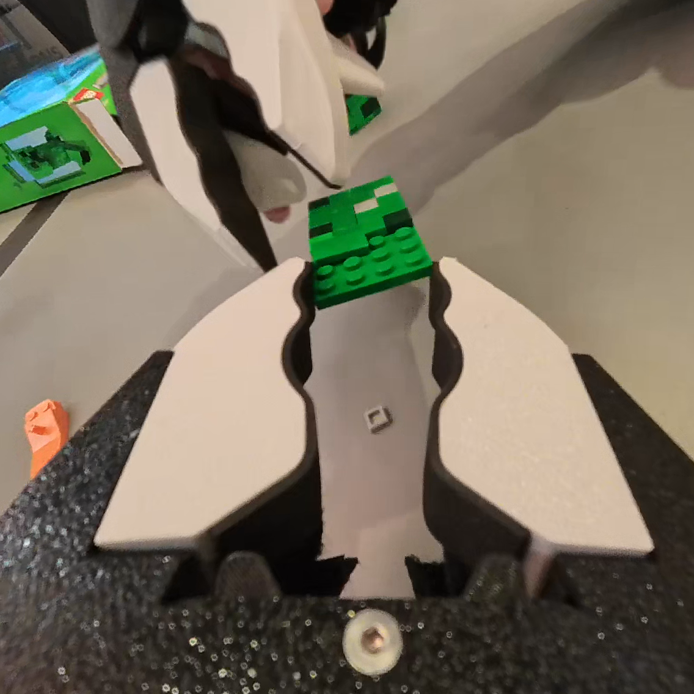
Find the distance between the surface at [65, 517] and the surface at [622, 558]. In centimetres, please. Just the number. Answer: 7.2
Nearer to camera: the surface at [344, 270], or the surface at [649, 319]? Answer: surface at [344, 270]
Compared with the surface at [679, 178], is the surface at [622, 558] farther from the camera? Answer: Nope.
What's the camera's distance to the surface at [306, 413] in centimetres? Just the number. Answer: 8.2
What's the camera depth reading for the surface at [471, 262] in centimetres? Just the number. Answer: 21.9
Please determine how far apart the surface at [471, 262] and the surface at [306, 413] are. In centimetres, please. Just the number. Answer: 15.9
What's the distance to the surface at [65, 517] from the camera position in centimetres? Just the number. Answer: 6.9
